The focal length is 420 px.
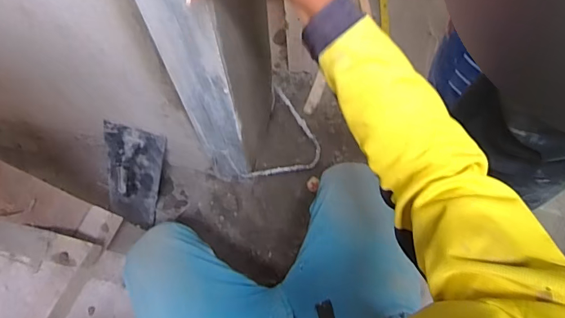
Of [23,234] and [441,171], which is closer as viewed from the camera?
[441,171]

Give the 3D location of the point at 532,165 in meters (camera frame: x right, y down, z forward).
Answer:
(0.375, 0.010, 0.622)

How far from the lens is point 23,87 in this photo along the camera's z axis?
2.531ft

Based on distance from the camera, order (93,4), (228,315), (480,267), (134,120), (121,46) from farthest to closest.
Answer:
(134,120), (228,315), (121,46), (93,4), (480,267)

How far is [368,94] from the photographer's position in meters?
0.367

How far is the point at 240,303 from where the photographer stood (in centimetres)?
62.5

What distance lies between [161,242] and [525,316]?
51.8 centimetres

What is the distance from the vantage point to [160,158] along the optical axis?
0.801 meters

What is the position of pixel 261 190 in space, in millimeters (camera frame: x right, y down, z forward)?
(-48, 70, 944)

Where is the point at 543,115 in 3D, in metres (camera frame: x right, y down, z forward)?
(0.375, -0.063, 0.595)

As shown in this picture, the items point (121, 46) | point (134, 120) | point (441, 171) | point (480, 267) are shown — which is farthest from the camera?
point (134, 120)

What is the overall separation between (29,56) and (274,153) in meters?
0.536

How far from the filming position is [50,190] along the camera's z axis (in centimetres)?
54.4

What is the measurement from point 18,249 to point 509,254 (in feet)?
1.784

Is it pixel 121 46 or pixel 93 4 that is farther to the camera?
pixel 121 46

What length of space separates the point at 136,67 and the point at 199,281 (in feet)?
1.057

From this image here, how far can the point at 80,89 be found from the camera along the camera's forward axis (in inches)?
27.98

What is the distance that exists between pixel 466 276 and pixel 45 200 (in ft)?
1.635

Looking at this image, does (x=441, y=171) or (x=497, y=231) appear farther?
(x=441, y=171)

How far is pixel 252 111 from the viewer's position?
0.685 metres

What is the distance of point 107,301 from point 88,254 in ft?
1.203

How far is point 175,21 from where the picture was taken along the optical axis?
1.395 ft

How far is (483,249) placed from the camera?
309mm
